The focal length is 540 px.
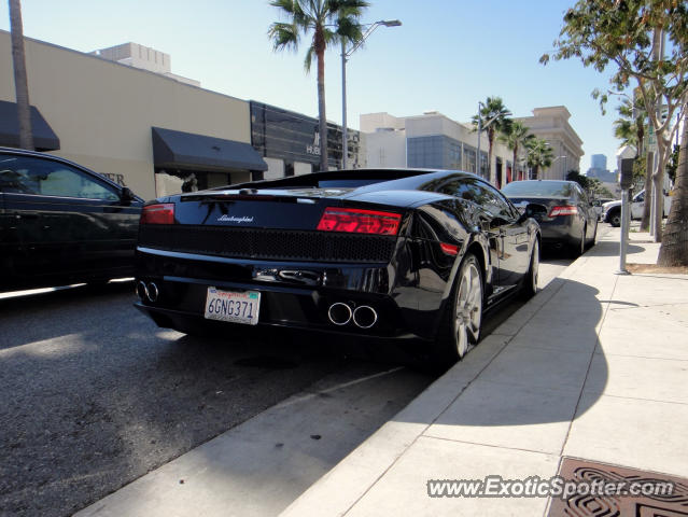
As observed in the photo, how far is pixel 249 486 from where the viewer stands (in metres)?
2.19

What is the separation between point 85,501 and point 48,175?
4237 mm

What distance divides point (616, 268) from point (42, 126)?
13.8 meters

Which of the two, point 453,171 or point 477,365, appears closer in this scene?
point 477,365

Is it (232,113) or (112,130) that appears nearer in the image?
(112,130)

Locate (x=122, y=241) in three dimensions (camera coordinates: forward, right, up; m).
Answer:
(5.91, -2.45, 0.18)

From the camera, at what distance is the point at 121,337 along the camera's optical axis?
4.36 m

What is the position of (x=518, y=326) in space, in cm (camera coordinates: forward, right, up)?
(434, 142, -55)

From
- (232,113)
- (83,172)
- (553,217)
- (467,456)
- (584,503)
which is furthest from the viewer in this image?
(232,113)

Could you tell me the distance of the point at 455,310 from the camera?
10.5 ft

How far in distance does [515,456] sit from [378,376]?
1406mm

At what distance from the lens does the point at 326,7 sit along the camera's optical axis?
21.2m

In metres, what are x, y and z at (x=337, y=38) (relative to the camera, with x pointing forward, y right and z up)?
(21.64, -0.26, 8.90)

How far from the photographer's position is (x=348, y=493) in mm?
1908

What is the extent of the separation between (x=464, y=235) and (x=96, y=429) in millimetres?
2349

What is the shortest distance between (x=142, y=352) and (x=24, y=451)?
5.01 ft

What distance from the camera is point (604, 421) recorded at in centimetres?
248

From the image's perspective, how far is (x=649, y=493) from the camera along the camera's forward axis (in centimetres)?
189

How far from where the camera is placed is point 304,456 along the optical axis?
8.04ft

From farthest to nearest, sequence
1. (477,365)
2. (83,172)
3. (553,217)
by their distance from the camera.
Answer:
(553,217) → (83,172) → (477,365)

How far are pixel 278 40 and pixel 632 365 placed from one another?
2057cm

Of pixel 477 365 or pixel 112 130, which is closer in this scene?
pixel 477 365

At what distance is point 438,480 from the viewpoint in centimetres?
198
